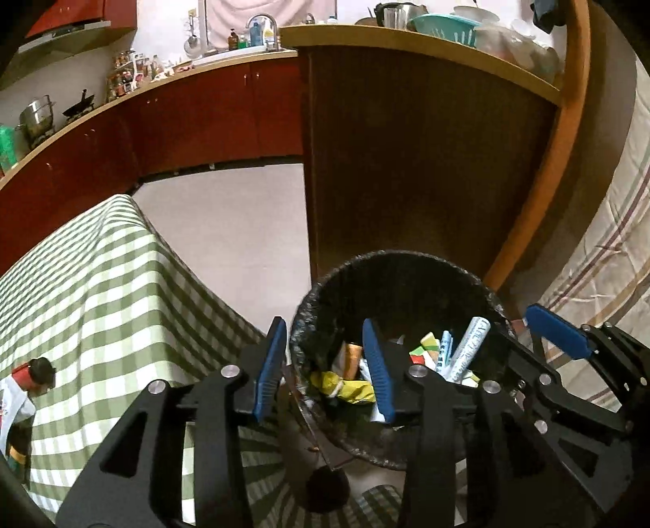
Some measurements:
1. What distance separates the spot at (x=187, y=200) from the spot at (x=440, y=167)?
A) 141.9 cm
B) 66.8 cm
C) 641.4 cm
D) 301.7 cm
A
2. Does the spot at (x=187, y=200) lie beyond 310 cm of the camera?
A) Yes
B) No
B
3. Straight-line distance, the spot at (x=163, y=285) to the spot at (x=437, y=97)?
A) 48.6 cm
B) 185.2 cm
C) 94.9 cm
A
